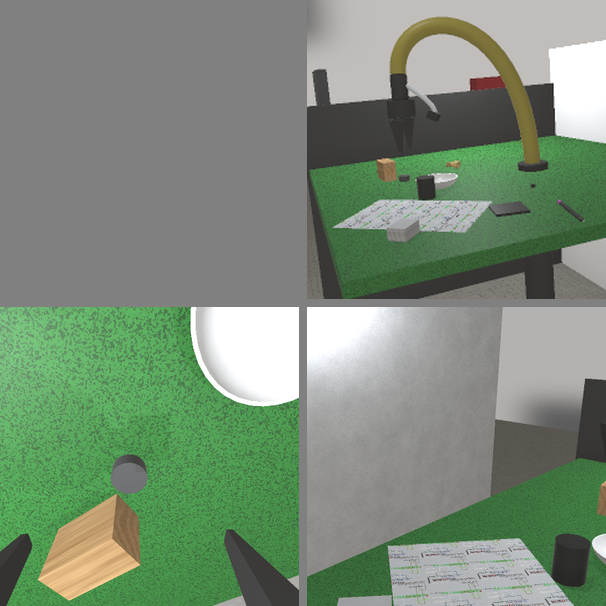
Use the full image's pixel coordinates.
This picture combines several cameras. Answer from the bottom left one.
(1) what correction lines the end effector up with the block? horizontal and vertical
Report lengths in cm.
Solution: 3.0 cm to the left and 5.1 cm down.
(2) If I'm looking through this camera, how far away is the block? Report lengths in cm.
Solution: 16.7 cm.
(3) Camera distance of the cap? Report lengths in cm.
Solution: 18.5 cm.
